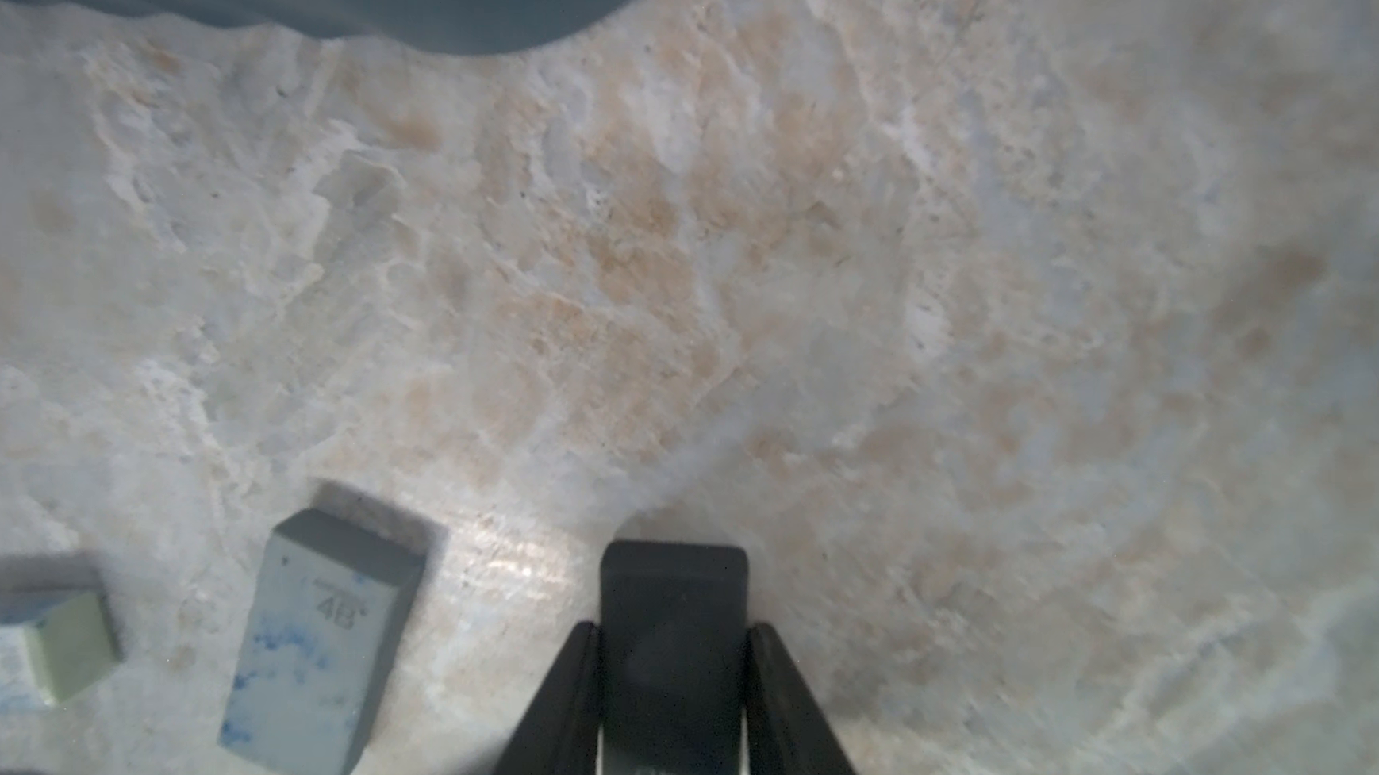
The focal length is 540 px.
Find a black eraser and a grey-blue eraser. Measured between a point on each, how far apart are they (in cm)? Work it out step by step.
Black eraser: pixel (674, 585), depth ≈ 8.8 cm
Grey-blue eraser: pixel (326, 639), depth ≈ 9.4 cm
Difference in the image plane ≈ 6.2 cm
Depth difference = 9.4 − 8.8 = 0.6 cm
Straight-line distance = √(difference in the image plane² + depth difference²) = √(6.2² + 0.6²) = 6.2 cm
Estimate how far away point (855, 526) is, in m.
0.094
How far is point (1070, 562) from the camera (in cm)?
9.2
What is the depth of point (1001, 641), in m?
0.095
